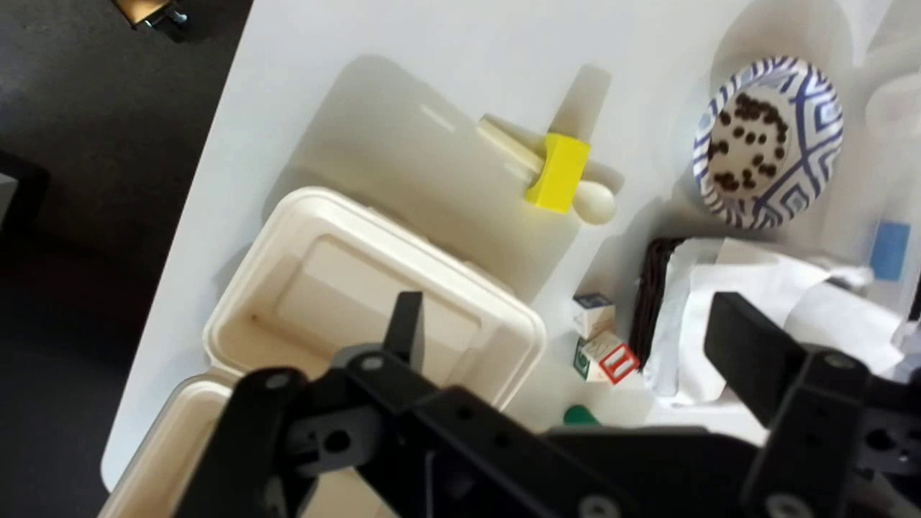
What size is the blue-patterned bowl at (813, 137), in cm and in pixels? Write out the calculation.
Actual size ≈ 14.9 cm
Opposite edges: (736, 226), (798, 59)
Size in the image = √((798 − 736)² + (226 − 59)²) = 178 px
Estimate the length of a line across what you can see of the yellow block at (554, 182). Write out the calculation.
Actual size ≈ 5.9 cm
Opposite edges: (545, 208), (570, 138)
Size in the image = √((570 − 545)² + (208 − 138)²) = 74 px
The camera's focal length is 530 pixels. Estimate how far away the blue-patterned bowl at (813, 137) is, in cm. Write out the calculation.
Depth = focal length × actual size ÷ size in the image = 530 × 14.9 ÷ 178 = 44.4 cm
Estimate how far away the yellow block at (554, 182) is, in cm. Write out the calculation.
Depth = focal length × actual size ÷ size in the image = 530 × 5.9 ÷ 74 = 42.3 cm
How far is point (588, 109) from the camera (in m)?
0.451
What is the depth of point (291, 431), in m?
0.099
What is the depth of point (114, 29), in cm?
97.3
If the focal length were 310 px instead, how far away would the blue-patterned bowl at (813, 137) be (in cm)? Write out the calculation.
Depth = focal length × actual size ÷ size in the image = 310 × 14.9 ÷ 178 = 25.9 cm
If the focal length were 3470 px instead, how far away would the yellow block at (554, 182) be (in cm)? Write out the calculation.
Depth = focal length × actual size ÷ size in the image = 3470 × 5.9 ÷ 74 = 276.7 cm
